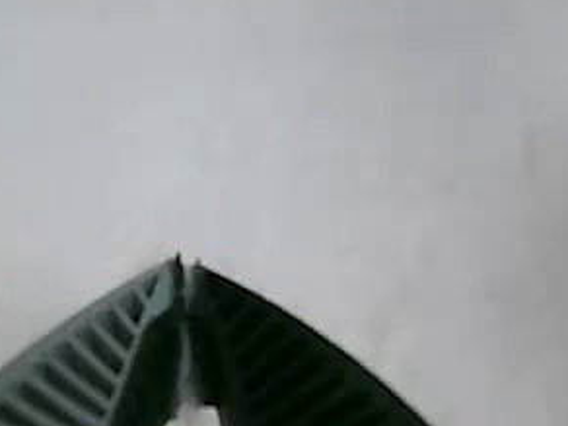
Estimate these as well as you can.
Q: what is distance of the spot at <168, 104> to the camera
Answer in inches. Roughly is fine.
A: 11 in
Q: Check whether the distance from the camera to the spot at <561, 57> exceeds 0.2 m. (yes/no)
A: yes
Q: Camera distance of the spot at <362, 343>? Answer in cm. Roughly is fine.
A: 22 cm
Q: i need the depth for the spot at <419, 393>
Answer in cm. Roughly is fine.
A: 21 cm
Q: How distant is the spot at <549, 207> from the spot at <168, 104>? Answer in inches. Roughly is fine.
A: 5 in
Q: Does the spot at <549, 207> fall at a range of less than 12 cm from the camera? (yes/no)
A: no
